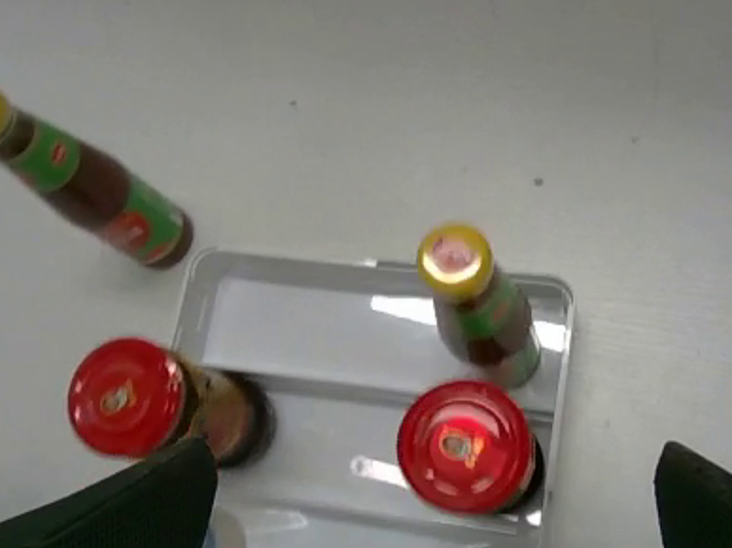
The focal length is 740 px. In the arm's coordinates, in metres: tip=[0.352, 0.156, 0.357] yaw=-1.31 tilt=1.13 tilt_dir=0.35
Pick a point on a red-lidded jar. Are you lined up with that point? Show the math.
Red-lidded jar: at (470, 456)
Spot straight below the gripper: (555, 521)
Gap right in the picture ≈ -0.030 m
Gap up in the picture ≈ 0.026 m
Picture right, in the arm's axes = (cos(yaw), sin(yaw)) = (cos(-1.31), sin(-1.31)) = (0.258, -0.966)
Picture up, in the arm's axes = (-sin(yaw), cos(yaw)) = (0.966, 0.258)
Move = gap right × picture right + gap up × picture up = -0.030 × (0.258, -0.966) + 0.026 × (0.966, 0.258) = (0.017, 0.036) m
New position = tip + move = (0.352, 0.156) + (0.017, 0.036) = (0.369, 0.192) m
Distance to move = √(0.017² + 0.036²) = 0.040 m
Lined up (within 0.02 m)? 0.040 ≥ 0.02, so no
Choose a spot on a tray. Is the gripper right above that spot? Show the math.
Tray: at (339, 342)
Spot straight below the gripper: (555, 521)
Gap right in the picture ≈ -0.148 m
Gap up in the picture ≈ 0.123 m
Picture right, in the arm's axes = (cos(yaw), sin(yaw)) = (cos(-1.31), sin(-1.31)) = (0.258, -0.966)
Picture up, in the arm's axes = (-sin(yaw), cos(yaw)) = (0.966, 0.258)
Move = gap right × picture right + gap up × picture up = -0.148 × (0.258, -0.966) + 0.123 × (0.966, 0.258) = (0.081, 0.175) m
New position = tip + move = (0.352, 0.156) + (0.081, 0.175) = (0.433, 0.331) m
Distance to move = √(0.081² + 0.175²) = 0.193 m
Lined up (within 0.02 m)? 0.193 ≥ 0.02, so no
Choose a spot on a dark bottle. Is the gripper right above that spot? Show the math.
Dark bottle: at (95, 193)
Spot straight below the gripper: (555, 521)
Gap right in the picture ≈ -0.278 m
Gap up in the picture ≈ 0.200 m
Picture right, in the arm's axes = (cos(yaw), sin(yaw)) = (cos(-1.31), sin(-1.31)) = (0.258, -0.966)
Picture up, in the arm's axes = (-sin(yaw), cos(yaw)) = (0.966, 0.258)
Move = gap right × picture right + gap up × picture up = -0.278 × (0.258, -0.966) + 0.200 × (0.966, 0.258) = (0.121, 0.320) m
New position = tip + move = (0.352, 0.156) + (0.121, 0.320) = (0.473, 0.476) m
Distance to move = √(0.121² + 0.320²) = 0.342 m
Lined up (within 0.02 m)? 0.342 ≥ 0.02, so no
